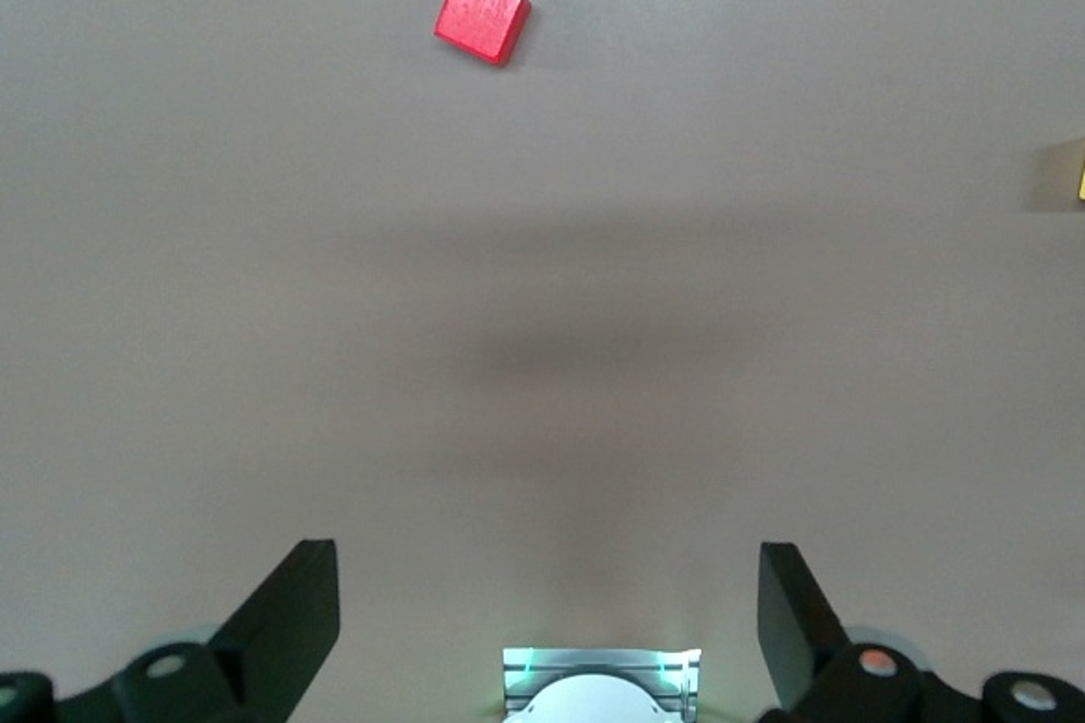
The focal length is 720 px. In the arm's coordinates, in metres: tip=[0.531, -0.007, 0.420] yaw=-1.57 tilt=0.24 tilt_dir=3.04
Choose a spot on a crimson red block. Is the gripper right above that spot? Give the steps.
Crimson red block: at (482, 17)
Where the gripper would land: (595, 194)
Error right in the picture ≈ -0.072 m
Error up in the picture ≈ 0.132 m
Picture right, in the arm's axes = (cos(yaw), sin(yaw)) = (cos(-1.57), sin(-1.57)) = (0.001, -1.000)
Picture up, in the arm's axes = (-sin(yaw), cos(yaw)) = (1.000, 0.001)
Move = error right × picture right + error up × picture up = -0.072 × (0.001, -1.000) + 0.132 × (1.000, 0.001) = (0.132, 0.072) m
Target = tip + move = (0.531, -0.007) + (0.132, 0.072) = (0.663, 0.065) m
Length of the move = √(0.132² + 0.072²) = 0.150 m
Lined up (within 0.02 m)? 0.150 ≥ 0.02, so no
